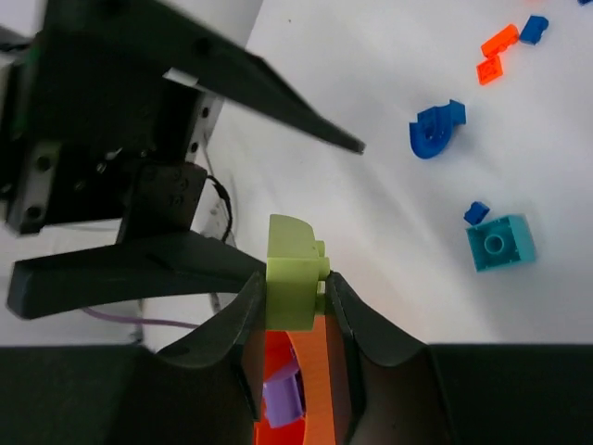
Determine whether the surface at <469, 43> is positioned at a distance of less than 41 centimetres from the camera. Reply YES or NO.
YES
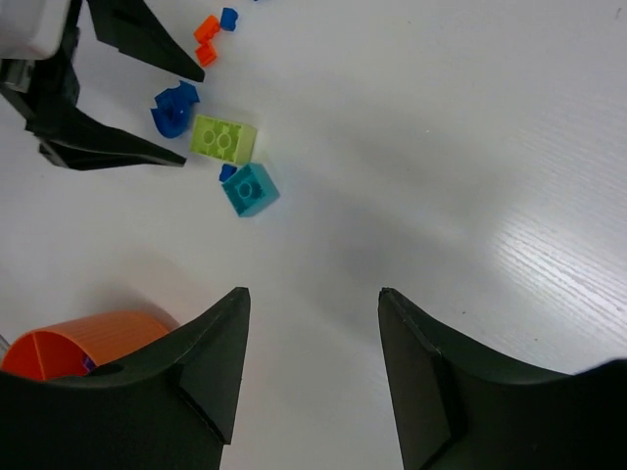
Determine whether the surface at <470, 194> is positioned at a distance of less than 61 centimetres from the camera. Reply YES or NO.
YES
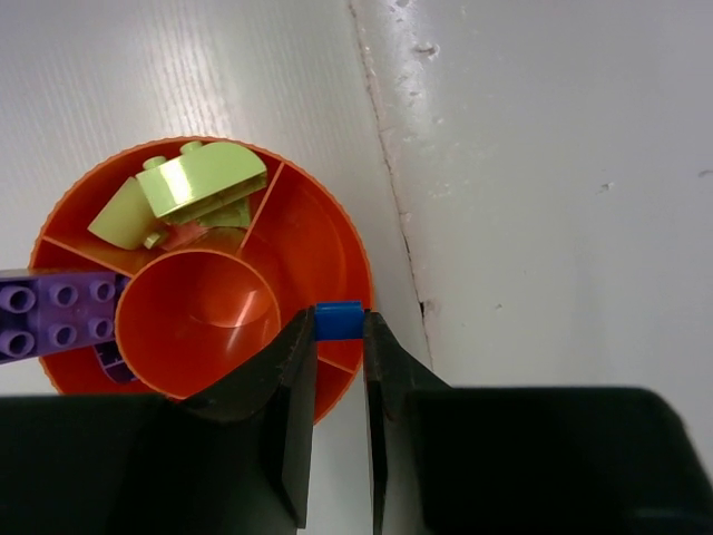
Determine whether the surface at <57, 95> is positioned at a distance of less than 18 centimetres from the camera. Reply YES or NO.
NO
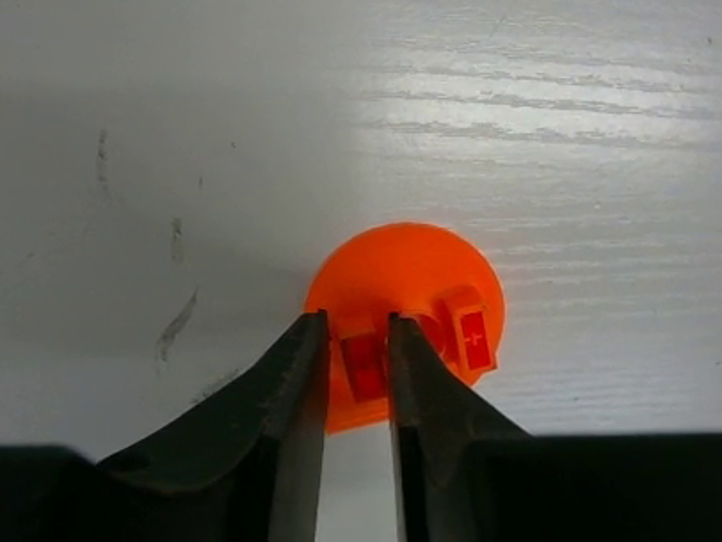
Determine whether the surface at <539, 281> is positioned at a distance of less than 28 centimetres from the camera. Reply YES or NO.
YES
